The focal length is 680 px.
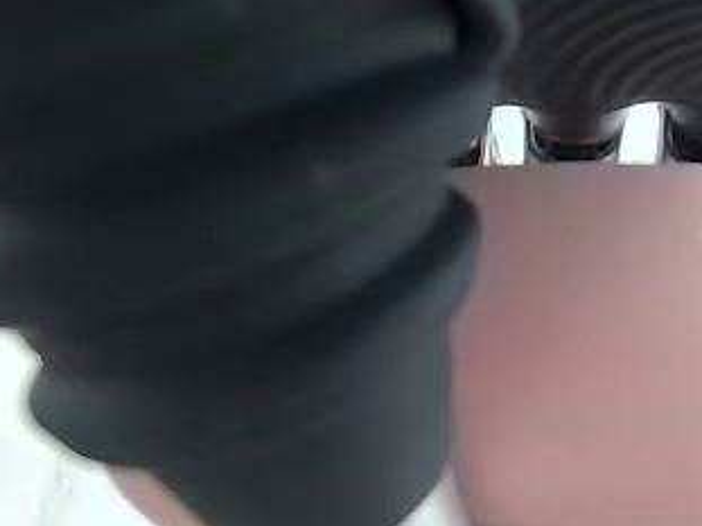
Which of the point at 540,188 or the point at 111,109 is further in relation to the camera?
the point at 540,188

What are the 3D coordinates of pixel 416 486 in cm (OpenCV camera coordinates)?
(0.8, 2.7, 8.1)

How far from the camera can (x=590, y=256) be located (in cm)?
7.9

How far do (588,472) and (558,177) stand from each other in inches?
1.51

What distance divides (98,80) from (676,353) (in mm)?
66

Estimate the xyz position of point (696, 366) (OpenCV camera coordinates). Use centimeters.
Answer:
(4.2, 1.3, 7.7)

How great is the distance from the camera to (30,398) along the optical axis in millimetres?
79

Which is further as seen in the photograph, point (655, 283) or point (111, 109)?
point (655, 283)

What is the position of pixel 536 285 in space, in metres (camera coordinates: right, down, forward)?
(0.022, 0.003, 0.080)

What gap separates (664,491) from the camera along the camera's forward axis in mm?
80

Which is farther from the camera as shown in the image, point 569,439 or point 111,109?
point 569,439

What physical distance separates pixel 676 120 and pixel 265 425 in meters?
0.065

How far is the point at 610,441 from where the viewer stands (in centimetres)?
8.1

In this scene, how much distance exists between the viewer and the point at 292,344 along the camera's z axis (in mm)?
67

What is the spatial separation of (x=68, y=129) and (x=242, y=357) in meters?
0.024

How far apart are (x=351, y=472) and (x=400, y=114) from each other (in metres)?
0.039

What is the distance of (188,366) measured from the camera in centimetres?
6.8

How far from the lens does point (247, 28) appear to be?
0.180 ft

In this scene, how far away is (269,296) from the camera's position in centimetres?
6.4

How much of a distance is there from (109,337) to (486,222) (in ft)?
0.142

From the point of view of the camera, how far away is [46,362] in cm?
7.5
